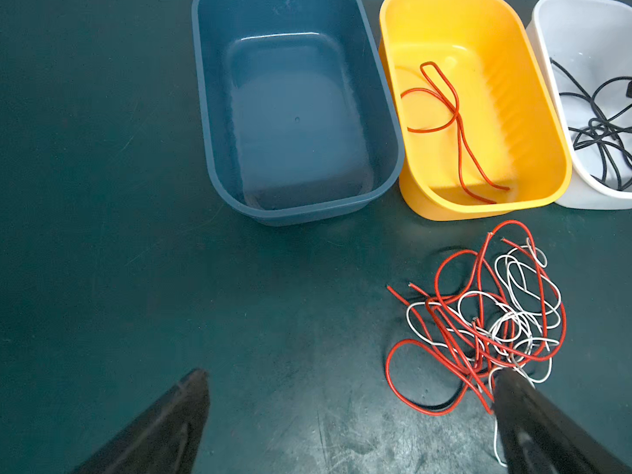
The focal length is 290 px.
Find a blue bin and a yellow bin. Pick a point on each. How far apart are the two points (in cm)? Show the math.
Blue bin: pixel (304, 144), depth ≈ 31.1 cm
Yellow bin: pixel (457, 27), depth ≈ 35.4 cm
Offset across the image ≈ 23.1 cm
Depth offset = 35.4 - 31.1 = 4.3 cm
Total distance = sqrt(offset across the image^2 + depth offset^2) = sqrt(23.1^2 + 4.3^2) = 23.5 cm
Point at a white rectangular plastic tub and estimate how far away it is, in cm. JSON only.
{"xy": [595, 34], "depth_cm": 37.5}
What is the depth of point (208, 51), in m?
0.28
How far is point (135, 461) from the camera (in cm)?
6.4
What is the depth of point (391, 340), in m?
0.27
